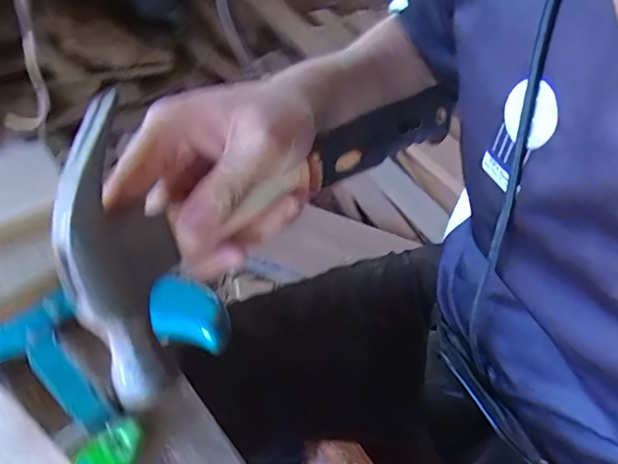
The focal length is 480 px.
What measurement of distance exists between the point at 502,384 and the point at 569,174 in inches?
8.07

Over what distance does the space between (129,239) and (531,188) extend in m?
0.198

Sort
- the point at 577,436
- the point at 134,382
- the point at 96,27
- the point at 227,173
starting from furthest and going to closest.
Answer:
1. the point at 96,27
2. the point at 577,436
3. the point at 227,173
4. the point at 134,382

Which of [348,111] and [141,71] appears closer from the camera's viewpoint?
[348,111]

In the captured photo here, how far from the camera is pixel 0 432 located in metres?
0.219

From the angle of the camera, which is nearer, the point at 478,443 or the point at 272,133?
the point at 272,133

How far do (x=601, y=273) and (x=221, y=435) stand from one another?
216mm

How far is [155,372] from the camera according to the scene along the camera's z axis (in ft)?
0.713

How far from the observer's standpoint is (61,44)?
1288 millimetres

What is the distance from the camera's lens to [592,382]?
0.899ft

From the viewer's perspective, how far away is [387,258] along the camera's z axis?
58.1 cm

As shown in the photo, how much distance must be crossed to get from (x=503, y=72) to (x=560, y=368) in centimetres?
18.4

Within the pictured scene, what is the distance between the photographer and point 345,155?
31.1 centimetres

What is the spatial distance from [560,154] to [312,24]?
2.459 meters

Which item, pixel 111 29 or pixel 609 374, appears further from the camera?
pixel 111 29

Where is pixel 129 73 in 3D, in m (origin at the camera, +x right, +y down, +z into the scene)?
(-0.596, -0.525, 1.578)

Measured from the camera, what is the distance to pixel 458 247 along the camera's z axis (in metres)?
0.438

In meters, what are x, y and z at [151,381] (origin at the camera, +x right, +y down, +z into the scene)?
(-0.071, 0.068, 0.216)

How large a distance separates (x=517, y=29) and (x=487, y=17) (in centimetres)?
2.8

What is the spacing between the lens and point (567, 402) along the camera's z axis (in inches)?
11.91

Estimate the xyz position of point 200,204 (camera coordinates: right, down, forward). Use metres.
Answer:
(-0.052, -0.013, 0.229)

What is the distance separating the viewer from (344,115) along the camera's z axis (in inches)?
13.12

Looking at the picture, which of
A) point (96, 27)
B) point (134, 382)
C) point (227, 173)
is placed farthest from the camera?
point (96, 27)
